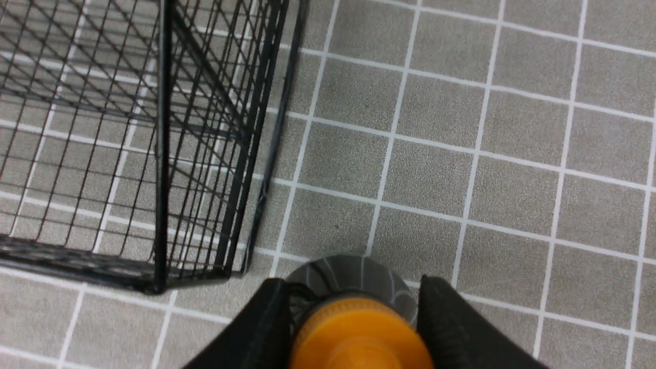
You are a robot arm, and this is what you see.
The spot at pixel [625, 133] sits 27 centimetres from the camera.
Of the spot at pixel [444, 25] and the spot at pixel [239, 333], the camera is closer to the spot at pixel [239, 333].
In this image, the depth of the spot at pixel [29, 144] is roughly 26 centimetres.
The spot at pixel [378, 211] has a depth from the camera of 26 centimetres.
